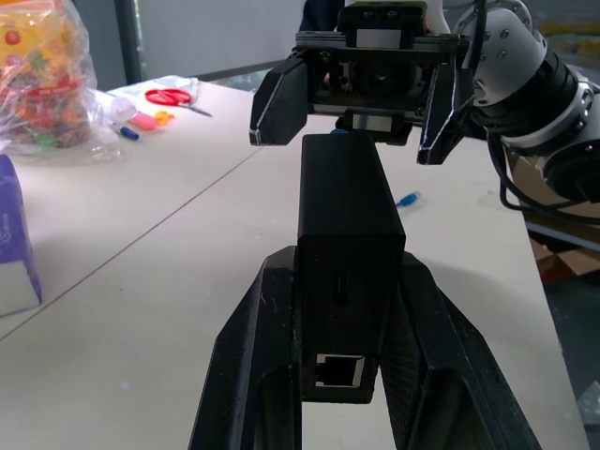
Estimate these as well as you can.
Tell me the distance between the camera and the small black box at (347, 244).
approx. 7.2 cm
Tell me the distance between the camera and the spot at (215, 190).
approx. 44.1 cm
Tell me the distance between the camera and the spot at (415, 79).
approx. 15.5 cm
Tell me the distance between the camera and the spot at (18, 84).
approx. 39.5 cm
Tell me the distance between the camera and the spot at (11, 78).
approx. 39.0 cm
